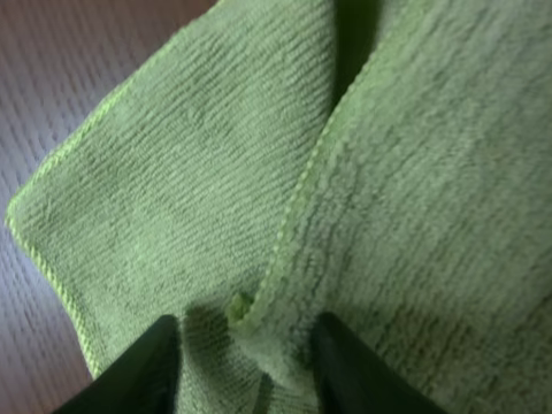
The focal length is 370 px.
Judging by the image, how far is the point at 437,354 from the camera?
9.8 centimetres

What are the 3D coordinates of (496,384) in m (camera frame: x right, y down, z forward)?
(0.055, 0.045, 0.099)

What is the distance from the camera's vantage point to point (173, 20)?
0.107 m

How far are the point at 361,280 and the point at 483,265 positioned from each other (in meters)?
0.030

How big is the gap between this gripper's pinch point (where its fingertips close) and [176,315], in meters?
0.020

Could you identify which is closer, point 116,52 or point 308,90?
point 308,90

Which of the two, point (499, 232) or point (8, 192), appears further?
point (8, 192)

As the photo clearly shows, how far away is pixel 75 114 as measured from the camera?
0.112m

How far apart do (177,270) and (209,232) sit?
15 millimetres

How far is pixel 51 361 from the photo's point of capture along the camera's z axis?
0.121m

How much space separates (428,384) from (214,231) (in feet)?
0.221

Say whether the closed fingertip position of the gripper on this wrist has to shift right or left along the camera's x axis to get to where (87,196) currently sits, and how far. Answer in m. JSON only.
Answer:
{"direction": "left", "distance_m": 0.045}

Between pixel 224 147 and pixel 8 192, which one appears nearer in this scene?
pixel 224 147

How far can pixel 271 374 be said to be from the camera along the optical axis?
0.299 feet

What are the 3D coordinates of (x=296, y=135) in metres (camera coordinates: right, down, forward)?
(0.005, -0.017, 0.089)

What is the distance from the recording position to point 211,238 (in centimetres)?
9.8

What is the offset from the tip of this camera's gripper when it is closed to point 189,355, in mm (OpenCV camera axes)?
(-15, 6, 5)

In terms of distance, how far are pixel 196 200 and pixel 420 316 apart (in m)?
0.064

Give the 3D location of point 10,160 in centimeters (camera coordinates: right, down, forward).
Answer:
(-8.7, -1.5, 11.4)

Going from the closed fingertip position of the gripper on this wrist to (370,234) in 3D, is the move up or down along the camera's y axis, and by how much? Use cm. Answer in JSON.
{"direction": "up", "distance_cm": 2.8}

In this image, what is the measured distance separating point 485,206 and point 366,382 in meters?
0.055

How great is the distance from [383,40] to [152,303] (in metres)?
0.089

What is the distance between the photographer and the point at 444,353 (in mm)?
98

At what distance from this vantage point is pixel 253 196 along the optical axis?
94 mm

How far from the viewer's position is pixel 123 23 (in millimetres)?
108
